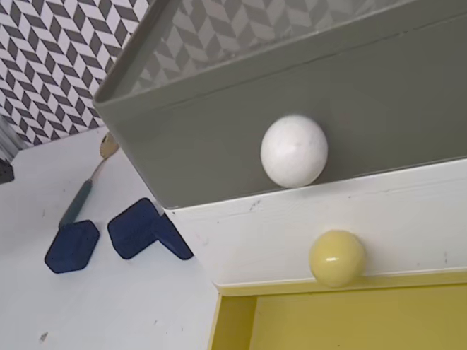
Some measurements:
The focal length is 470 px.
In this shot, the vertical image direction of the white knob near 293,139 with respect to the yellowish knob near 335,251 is up.
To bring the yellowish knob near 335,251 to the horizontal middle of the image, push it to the left.
